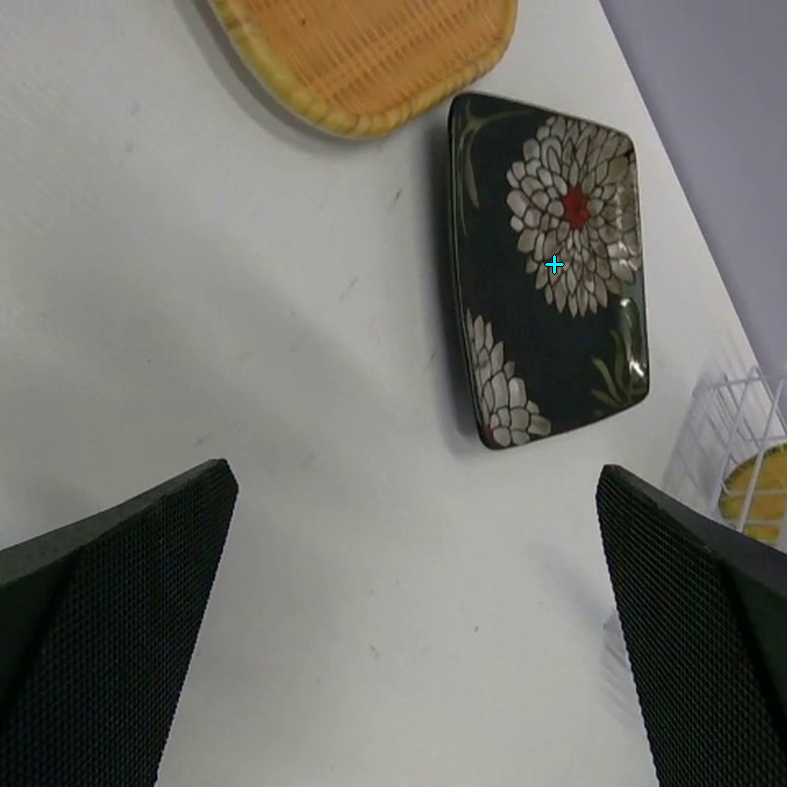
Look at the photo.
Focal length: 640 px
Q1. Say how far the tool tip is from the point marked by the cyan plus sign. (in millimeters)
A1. 295 millimetres

